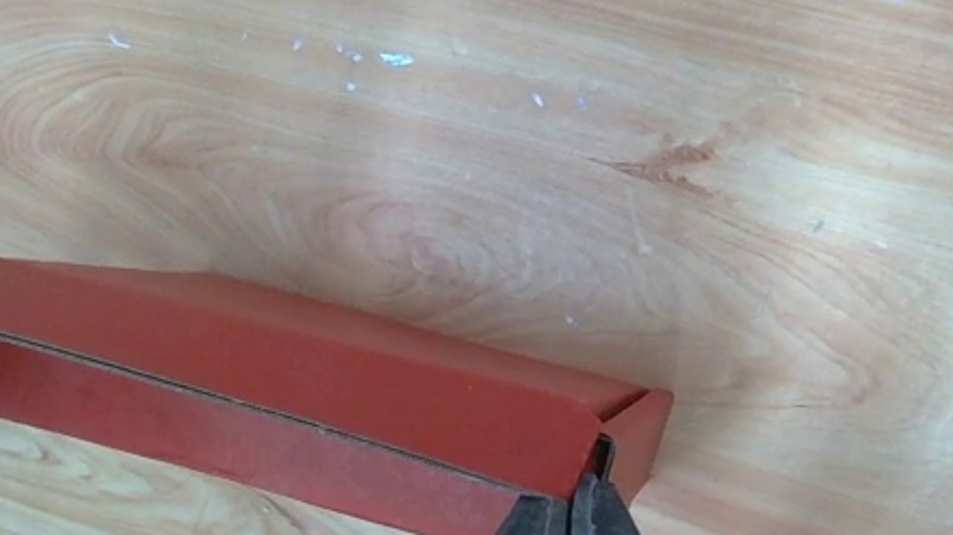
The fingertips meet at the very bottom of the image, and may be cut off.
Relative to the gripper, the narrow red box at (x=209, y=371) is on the left.
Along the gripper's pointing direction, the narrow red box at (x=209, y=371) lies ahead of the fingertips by 16 mm.
